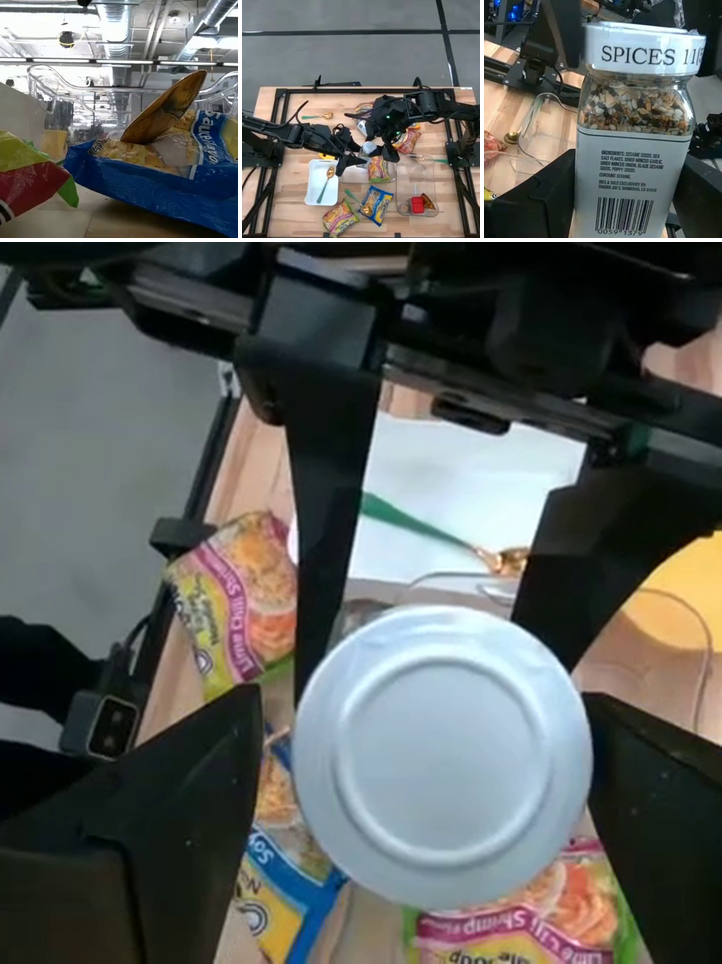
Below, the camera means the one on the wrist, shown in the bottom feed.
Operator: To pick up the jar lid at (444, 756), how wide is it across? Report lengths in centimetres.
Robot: 4.5 cm
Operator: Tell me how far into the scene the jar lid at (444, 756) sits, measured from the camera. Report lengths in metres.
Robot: 0.094 m
